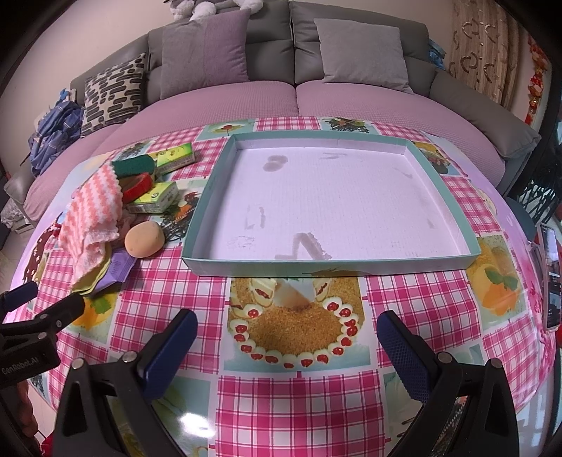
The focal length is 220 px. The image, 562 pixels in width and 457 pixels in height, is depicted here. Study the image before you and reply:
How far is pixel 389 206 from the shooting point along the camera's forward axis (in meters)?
0.234

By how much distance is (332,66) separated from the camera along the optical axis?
0.629m

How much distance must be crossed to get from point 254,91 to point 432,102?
0.757 metres

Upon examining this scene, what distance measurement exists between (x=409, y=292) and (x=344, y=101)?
0.583 m

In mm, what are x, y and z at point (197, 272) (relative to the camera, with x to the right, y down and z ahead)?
(-80, 22, 186)

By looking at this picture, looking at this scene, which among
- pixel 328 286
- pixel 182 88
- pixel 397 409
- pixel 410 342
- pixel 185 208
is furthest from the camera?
pixel 182 88

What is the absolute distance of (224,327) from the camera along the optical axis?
0.543ft

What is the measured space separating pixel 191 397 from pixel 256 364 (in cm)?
6.2

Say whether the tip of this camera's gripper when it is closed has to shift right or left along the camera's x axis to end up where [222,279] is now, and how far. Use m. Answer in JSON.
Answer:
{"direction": "left", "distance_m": 0.058}

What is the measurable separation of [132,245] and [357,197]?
26.6cm

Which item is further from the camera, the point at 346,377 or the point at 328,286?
the point at 328,286

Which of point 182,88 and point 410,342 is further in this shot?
point 182,88

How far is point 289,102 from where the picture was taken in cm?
54.7

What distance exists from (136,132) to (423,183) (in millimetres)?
769

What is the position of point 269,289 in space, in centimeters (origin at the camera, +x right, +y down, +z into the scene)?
(-1.4, 3.6, 18.5)

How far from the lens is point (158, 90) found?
71.1cm

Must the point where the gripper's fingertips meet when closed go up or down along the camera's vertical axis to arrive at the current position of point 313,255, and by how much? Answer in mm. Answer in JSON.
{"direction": "up", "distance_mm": 30}

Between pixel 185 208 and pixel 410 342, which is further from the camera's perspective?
pixel 185 208

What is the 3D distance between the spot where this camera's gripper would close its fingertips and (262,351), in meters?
0.053

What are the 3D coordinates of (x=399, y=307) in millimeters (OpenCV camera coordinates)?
(101, 53, 166)

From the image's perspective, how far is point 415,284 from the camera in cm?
17.7

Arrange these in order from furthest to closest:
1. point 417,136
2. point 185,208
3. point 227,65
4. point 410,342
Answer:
point 227,65 → point 417,136 → point 185,208 → point 410,342

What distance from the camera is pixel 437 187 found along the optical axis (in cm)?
23.2

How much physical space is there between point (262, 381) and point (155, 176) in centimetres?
33.0

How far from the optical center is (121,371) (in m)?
0.052

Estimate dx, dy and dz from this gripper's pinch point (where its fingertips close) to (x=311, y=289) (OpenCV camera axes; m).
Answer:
(0.021, -0.001, 0.054)

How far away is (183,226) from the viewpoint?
0.233 m
